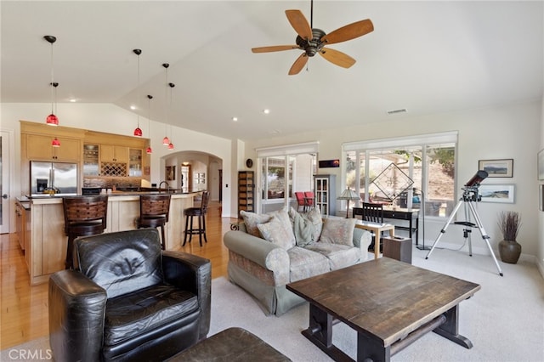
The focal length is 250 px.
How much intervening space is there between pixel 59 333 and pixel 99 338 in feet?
1.00

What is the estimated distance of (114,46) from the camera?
330cm

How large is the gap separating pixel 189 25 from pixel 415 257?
4.85 meters

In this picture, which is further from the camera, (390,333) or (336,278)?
(336,278)

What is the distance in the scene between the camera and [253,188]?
850 centimetres

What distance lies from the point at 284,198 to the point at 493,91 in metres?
5.69

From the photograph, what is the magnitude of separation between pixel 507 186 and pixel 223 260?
4.90 m

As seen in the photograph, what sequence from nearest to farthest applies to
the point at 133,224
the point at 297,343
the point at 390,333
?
the point at 390,333 < the point at 297,343 < the point at 133,224

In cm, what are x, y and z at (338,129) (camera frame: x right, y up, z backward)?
(169, 130, -637)

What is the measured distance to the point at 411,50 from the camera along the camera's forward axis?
3217 mm

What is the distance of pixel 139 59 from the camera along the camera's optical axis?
3865 mm

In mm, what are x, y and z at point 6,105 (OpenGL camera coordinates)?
(-5576, 1579, -5281)

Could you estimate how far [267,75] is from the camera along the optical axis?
170 inches

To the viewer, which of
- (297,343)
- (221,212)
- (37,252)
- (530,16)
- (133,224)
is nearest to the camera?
(297,343)

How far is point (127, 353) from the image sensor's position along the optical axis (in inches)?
59.1

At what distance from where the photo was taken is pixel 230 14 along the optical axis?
9.90ft

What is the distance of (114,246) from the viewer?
1983mm

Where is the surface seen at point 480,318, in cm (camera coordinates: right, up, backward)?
(199, -131, -240)

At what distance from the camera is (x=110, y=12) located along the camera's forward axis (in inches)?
103

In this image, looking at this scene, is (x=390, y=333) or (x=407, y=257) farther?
(x=407, y=257)

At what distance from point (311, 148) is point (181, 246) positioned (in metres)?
4.16

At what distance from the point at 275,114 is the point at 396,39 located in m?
3.23
